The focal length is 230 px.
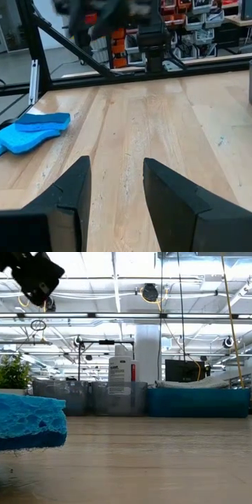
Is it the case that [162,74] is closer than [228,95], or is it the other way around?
[228,95]

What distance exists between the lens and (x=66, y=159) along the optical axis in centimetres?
38.5

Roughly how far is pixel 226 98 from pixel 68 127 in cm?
35.8

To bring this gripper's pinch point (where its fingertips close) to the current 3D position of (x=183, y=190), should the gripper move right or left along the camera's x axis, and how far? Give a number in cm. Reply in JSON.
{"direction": "right", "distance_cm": 2.1}

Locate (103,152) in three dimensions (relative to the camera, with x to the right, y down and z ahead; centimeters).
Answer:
(-4.1, 4.6, 39.4)

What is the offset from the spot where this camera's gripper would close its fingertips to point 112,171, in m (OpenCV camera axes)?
(-0.017, 0.050, 0.239)

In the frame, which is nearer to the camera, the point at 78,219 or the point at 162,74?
the point at 78,219

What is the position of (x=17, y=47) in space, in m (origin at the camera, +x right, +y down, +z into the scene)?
(-2.468, -1.787, 4.842)

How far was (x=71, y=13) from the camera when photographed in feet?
1.19

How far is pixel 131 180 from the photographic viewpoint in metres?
0.33

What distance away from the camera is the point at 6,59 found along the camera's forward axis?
474.9 cm

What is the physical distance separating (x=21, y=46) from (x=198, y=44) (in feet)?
13.80

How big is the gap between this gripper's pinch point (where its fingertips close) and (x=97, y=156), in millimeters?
282

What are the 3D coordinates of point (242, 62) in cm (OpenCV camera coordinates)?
(33.1, -18.3, 69.7)

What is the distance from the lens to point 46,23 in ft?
2.10

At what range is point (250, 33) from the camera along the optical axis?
3697 mm

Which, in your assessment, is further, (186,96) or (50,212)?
(186,96)

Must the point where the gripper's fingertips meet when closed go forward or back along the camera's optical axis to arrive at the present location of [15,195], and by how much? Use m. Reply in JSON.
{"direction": "forward", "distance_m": 0.206}

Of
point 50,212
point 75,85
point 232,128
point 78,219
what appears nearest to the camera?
point 50,212

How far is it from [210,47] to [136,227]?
221.2 cm

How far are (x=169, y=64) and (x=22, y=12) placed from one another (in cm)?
46.9

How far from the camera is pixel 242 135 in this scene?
0.40 meters

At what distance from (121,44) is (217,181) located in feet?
8.07

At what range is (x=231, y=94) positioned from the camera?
551 mm

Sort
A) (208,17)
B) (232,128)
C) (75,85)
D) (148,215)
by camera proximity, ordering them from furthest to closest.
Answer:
1. (208,17)
2. (75,85)
3. (232,128)
4. (148,215)

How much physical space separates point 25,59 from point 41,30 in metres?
4.59

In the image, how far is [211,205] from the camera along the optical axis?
0.07m
